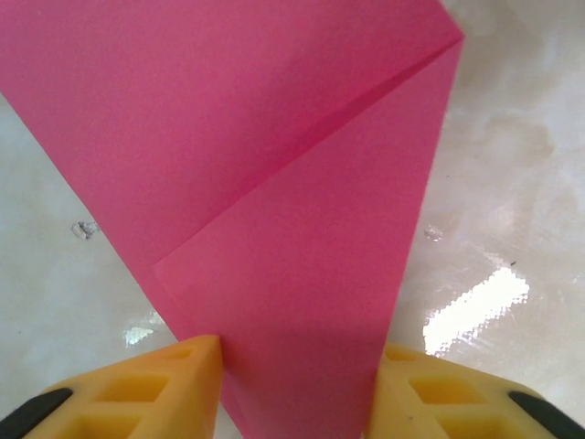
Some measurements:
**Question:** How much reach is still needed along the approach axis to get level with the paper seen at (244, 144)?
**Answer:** 15 mm

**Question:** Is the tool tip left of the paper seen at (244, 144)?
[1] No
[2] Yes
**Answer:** 1

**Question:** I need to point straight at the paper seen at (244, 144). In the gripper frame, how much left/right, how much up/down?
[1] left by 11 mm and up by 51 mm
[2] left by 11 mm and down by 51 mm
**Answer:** 1

